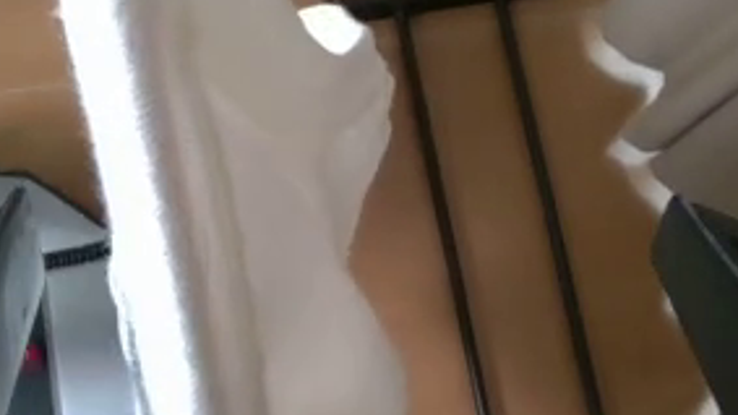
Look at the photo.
Q1. Give the depth of the point at (x=507, y=384) relative to the camera.
A1. 1.29 m

Q2. How far off is the point at (x=452, y=71) from whoever took this picture?
A2. 1.41 m

Q3. How far is the point at (x=520, y=210) from where the picture was taken?
A3. 1.35 m

Q4. What distance is the point at (x=483, y=144) from the camera at?
A4. 1.36 m

Q5. Determine the distance from the point at (x=520, y=210) to the point at (x=483, y=144).
A5. 0.12 m

Q6. Please report the distance between the lens and the point at (x=402, y=277).
A6. 1.32 m

